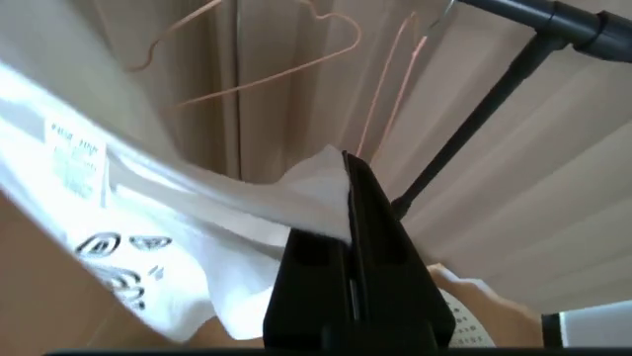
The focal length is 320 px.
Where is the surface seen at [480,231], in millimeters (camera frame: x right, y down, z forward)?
(538, 171, 1028)

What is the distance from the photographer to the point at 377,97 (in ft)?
2.479

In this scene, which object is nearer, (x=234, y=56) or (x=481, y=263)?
(x=234, y=56)

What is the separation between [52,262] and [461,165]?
1460 mm

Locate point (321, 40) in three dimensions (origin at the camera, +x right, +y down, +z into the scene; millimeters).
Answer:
(16, -299, 687)

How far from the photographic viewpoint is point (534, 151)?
72.0cm

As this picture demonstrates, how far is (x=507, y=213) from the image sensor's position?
905mm

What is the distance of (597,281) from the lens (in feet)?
3.455

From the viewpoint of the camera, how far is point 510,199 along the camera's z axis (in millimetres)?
857

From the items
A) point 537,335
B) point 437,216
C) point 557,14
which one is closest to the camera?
point 557,14

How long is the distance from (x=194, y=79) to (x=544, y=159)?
91.1cm

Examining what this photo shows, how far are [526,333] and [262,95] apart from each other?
1493 millimetres

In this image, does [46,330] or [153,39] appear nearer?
[153,39]

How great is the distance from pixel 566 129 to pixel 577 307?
3.193 feet

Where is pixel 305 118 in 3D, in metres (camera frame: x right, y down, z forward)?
(-0.022, -0.166, 0.874)

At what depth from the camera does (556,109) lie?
619mm

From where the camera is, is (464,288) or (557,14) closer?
(557,14)

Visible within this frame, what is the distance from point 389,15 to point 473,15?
0.146m

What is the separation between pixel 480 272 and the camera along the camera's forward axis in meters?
1.272

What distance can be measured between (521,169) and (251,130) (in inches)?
28.33

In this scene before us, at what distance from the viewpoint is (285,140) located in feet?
3.265

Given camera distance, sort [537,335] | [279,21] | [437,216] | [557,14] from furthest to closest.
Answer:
[537,335] → [437,216] → [279,21] → [557,14]

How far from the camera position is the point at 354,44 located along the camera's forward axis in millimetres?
672
